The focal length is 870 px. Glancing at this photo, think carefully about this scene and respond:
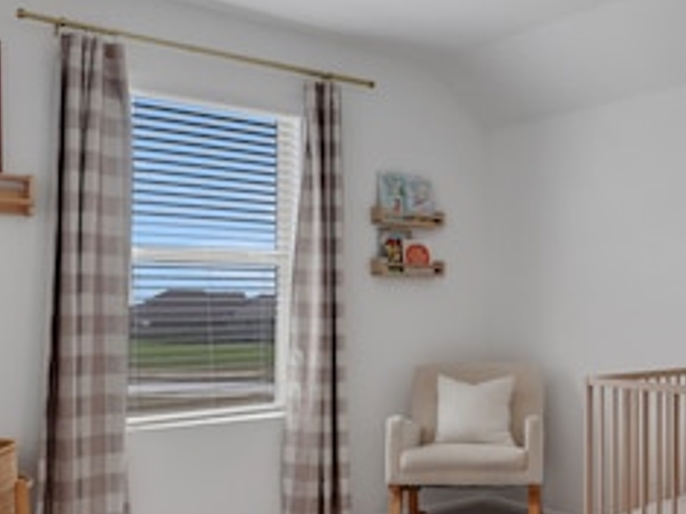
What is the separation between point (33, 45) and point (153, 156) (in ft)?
1.85

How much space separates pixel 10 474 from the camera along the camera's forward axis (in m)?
3.14

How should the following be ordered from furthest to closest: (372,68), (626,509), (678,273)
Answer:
1. (372,68)
2. (678,273)
3. (626,509)

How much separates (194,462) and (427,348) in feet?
4.04

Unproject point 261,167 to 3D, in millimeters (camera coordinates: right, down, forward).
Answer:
(-318, -386, 4140)

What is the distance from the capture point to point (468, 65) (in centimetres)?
428

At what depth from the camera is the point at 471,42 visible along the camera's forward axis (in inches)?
159

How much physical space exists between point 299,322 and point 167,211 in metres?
0.70

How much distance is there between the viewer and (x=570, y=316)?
4.12 meters

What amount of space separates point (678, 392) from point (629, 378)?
1.00ft

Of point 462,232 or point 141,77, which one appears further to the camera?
point 462,232

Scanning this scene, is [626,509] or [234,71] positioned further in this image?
[234,71]

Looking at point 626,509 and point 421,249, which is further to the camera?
point 421,249

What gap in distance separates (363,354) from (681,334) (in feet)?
4.96

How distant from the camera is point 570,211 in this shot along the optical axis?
13.6ft

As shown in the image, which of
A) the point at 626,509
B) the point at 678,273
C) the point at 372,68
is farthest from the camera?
the point at 372,68

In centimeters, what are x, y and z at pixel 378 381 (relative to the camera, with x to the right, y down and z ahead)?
(19, 60, 424)

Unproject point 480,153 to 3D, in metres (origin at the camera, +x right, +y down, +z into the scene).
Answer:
(0.75, -0.55, 4.66)

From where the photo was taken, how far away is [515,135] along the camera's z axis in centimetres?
449

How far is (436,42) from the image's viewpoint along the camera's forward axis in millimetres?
4094

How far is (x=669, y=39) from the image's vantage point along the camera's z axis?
3333 mm

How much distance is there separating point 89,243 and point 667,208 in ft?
7.53

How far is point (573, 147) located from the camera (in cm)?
412
